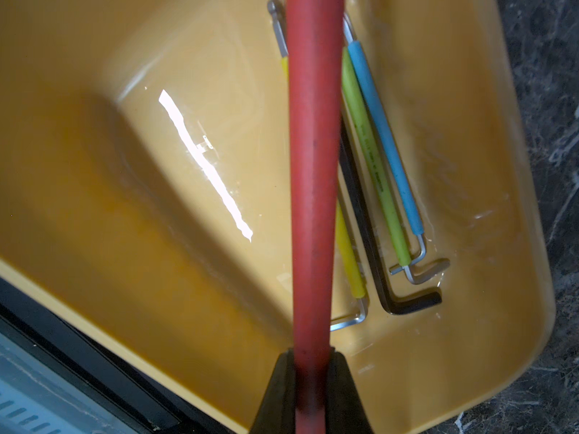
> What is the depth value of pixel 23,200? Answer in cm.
9.7 cm
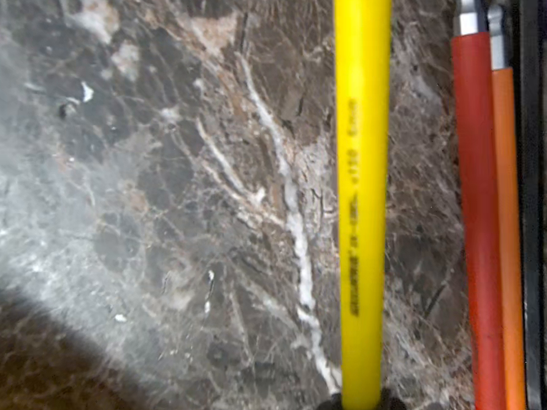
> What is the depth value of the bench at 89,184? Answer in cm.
15.3 cm
